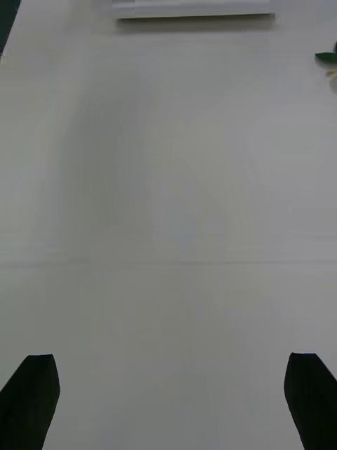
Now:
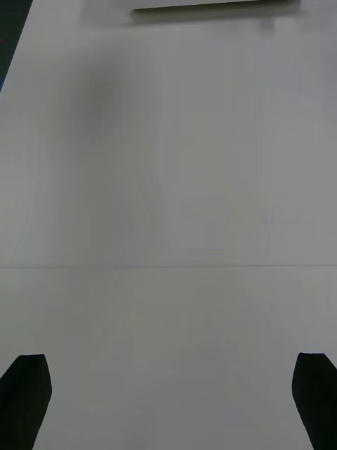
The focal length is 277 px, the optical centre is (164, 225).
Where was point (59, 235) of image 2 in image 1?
[44, 234]
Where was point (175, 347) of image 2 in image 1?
[152, 338]
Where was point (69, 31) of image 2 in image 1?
[56, 37]
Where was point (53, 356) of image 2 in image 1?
[38, 347]
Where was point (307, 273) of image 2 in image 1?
[274, 270]
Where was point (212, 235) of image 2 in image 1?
[188, 235]
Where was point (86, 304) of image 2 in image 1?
[70, 299]
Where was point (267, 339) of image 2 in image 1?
[236, 329]
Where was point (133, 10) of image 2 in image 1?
[118, 19]
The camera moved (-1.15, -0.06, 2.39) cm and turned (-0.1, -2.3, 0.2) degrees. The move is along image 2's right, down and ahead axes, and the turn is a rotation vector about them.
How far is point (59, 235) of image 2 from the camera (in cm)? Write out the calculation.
Same point in image 1: (44, 234)
Lens distortion: small
With the camera's turn undone = (44, 234) rotated by (0.1, 2.3, -0.2) degrees = (57, 234)
Shift in x = 57 - 59 = -2 px, too small to triangulate
Depth by eye ≈ 34.3 cm
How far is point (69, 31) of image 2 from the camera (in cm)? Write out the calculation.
Same point in image 1: (56, 37)
Lens distortion: too large to triangulate
Depth by eye ≈ 51.2 cm
